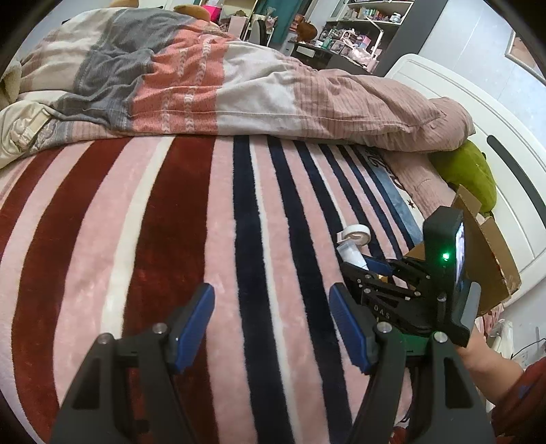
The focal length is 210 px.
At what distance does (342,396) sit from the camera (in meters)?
0.155

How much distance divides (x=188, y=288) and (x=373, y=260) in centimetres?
22.3

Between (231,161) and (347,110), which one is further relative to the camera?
(347,110)

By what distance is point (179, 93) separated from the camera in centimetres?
27.3

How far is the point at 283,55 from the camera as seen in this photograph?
475 mm

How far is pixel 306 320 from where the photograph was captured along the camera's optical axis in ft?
0.657

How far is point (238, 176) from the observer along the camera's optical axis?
11.70 inches

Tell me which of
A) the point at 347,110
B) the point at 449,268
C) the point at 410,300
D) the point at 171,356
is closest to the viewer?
the point at 171,356

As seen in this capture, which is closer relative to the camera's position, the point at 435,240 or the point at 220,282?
the point at 435,240

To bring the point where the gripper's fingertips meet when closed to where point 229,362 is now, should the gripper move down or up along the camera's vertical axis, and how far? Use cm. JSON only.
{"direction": "down", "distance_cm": 7.5}

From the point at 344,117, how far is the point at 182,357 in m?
0.469

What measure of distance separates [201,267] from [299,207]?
169 mm

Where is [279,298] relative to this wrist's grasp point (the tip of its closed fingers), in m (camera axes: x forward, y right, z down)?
(0.075, 0.008, 0.034)

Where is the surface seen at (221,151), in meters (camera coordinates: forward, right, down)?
(0.323, -0.083, -0.132)

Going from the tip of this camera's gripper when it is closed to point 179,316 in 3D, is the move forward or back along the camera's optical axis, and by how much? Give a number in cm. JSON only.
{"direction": "back", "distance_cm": 4.7}

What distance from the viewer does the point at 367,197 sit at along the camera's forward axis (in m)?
0.403

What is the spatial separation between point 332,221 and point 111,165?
33.9 cm

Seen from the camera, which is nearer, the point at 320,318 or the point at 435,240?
the point at 435,240

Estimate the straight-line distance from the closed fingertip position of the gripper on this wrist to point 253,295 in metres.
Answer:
0.074

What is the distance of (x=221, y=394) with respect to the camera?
0.418ft

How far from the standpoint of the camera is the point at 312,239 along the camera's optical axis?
0.894ft

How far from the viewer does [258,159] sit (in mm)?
343

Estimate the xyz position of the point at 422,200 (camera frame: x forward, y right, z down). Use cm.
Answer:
(46.5, 41.9, -8.6)

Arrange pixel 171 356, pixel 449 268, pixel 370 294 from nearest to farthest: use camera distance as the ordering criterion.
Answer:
pixel 171 356 → pixel 449 268 → pixel 370 294

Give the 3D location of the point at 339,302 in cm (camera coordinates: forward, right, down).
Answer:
(10.3, 3.6, 3.8)

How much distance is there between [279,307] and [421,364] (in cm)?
15.1

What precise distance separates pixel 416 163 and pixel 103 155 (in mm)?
771
